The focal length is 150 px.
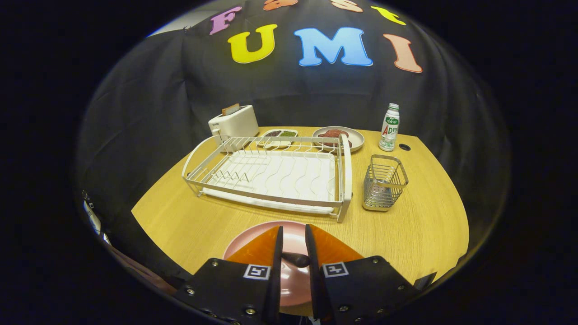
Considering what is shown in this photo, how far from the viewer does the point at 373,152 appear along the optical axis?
467mm

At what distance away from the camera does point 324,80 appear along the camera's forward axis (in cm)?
54.8

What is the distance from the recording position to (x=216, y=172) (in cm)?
42.7

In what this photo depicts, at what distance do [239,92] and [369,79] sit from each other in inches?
26.31

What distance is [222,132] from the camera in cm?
48.4

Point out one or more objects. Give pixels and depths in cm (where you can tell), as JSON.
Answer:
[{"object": "wire basket", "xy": [384, 183]}, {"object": "white toaster", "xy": [234, 123], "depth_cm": 48.9}, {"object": "white dish rack", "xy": [345, 176]}, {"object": "white bottle", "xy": [389, 127], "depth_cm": 40.2}, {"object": "pink plate", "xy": [292, 282]}, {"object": "wooden table", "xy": [429, 221]}]

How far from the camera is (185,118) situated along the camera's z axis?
0.73 meters

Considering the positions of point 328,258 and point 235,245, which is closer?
point 328,258

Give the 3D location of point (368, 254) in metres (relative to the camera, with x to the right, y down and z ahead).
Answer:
(0.127, 0.167, 0.186)

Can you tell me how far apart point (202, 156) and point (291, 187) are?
0.45m

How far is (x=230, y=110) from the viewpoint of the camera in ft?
1.73

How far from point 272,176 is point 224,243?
9.13 inches

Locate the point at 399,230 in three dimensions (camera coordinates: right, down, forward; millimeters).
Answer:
(208, 140, 207)

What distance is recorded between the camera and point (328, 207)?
27.4 cm

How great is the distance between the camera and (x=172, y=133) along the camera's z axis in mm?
682

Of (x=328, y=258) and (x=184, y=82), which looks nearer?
(x=328, y=258)

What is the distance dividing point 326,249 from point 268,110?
0.77 meters

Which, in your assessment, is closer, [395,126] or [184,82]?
[395,126]
